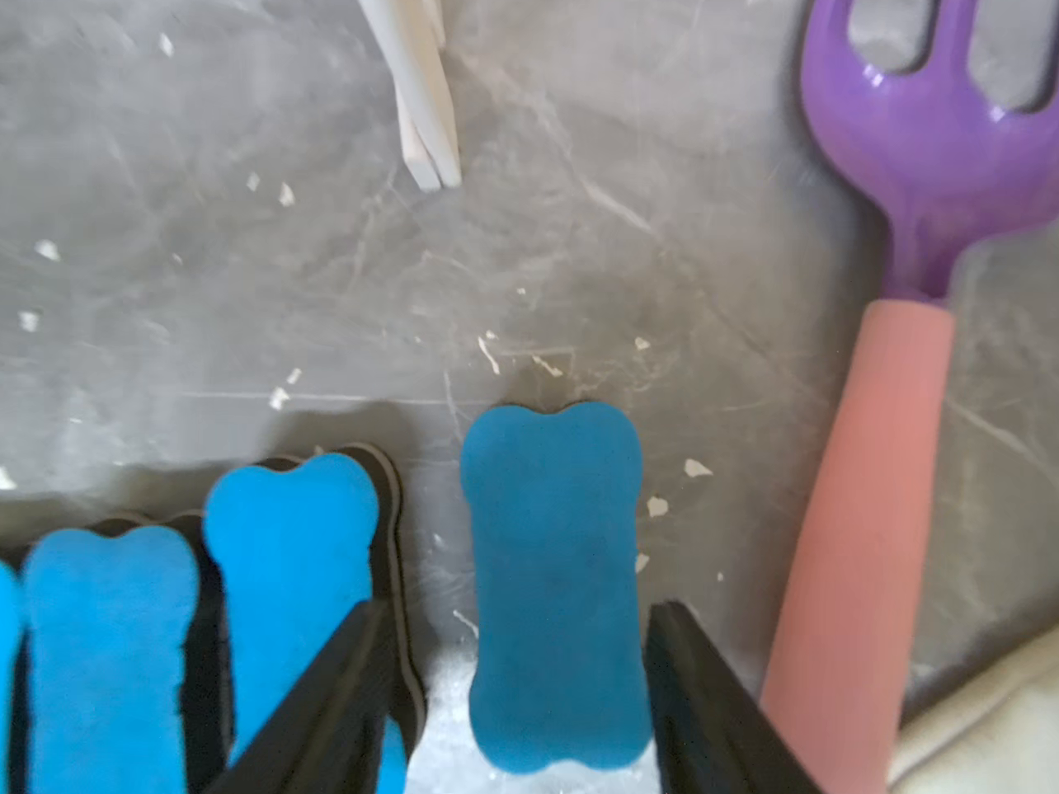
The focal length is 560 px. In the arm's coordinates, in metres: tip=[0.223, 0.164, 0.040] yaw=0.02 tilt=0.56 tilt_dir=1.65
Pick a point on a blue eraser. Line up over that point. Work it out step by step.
Blue eraser: pixel (550, 471)
Spot straight below the gripper: (515, 588)
Error right in the picture ≈ 0.006 m
Error up in the picture ≈ 0.022 m
Picture right, in the arm's axes = (cos(yaw), sin(yaw)) = (cos(0.02), sin(0.02)) = (1.000, 0.020)
Picture up, in the arm's axes = (-sin(yaw), cos(yaw)) = (-0.020, 1.000)
Move = error right × picture right + error up × picture up = 0.006 × (1.000, 0.020) + 0.022 × (-0.020, 1.000) = (0.006, 0.022) m
Target = tip + move = (0.223, 0.164) + (0.006, 0.022) = (0.229, 0.186) m
Length of the move = √(0.006² + 0.022²) = 0.023 m
Lined up to begin with (within 0.02 m)? 0.023 ≥ 0.02, so no
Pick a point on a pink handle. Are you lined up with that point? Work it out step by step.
Pink handle: pixel (847, 618)
Spot straight below the gripper: (515, 588)
Error right in the picture ≈ 0.069 m
Error up in the picture ≈ -0.006 m
Picture right, in the arm's axes = (cos(yaw), sin(yaw)) = (cos(0.02), sin(0.02)) = (1.000, 0.020)
Picture up, in the arm's axes = (-sin(yaw), cos(yaw)) = (-0.020, 1.000)
Move = error right × picture right + error up × picture up = 0.069 × (1.000, 0.020) + (-0.006) × (-0.020, 1.000) = (0.069, -0.005) m
Target = tip + move = (0.223, 0.164) + (0.069, -0.005) = (0.292, 0.159) m
Length of the move = √(0.069² + (-0.005)²) = 0.069 m
Lined up (within 0.02 m)? 0.069 ≥ 0.02, so no
